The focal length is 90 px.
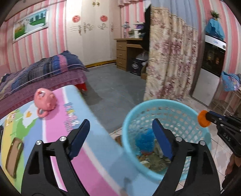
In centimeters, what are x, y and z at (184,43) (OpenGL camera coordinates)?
(57.7, 47.6, -59.5)

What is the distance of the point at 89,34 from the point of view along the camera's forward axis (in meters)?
1.888

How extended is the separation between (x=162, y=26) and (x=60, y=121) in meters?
0.741

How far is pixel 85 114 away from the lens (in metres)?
0.261

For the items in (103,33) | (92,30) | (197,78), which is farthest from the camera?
(103,33)

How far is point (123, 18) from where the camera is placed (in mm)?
2035

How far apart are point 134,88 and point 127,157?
126.4cm

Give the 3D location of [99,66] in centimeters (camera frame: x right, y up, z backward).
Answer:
(-58.2, 82.7, -243.5)

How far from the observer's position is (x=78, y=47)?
6.284 feet

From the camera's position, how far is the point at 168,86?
0.770 metres

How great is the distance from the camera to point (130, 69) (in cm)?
191.5

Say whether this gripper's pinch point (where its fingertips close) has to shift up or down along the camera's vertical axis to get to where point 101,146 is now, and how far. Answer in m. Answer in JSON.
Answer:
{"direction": "down", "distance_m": 0.076}

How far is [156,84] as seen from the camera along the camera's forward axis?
67.7 cm

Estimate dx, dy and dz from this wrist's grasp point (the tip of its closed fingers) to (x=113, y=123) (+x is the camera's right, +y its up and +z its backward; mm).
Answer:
(-67, -224, -718)

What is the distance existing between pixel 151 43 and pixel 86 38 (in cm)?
203.1

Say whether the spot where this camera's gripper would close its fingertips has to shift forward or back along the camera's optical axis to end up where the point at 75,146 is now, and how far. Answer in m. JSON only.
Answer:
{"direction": "back", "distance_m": 0.062}

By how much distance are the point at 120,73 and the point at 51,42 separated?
89.35 inches

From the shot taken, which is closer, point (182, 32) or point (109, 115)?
point (182, 32)

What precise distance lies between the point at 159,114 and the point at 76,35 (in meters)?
2.408

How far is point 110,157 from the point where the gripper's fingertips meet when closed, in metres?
0.095

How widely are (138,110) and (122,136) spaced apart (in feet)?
0.327

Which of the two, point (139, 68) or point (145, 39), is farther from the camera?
point (139, 68)

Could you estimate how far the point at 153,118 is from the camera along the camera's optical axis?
0.311m

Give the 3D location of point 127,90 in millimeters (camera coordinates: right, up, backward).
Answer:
(103, 78, -1338)

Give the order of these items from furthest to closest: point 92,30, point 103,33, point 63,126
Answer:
point 103,33 → point 92,30 → point 63,126

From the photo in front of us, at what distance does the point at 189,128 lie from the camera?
0.781 ft

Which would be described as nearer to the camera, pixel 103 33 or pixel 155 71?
pixel 155 71
